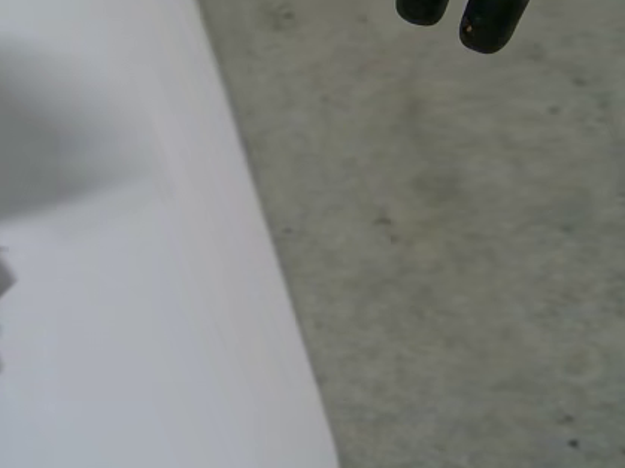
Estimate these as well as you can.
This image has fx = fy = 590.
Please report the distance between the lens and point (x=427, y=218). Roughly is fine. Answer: 53 cm
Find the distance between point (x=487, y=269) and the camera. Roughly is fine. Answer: 53 cm
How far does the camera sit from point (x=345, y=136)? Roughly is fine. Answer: 53 cm
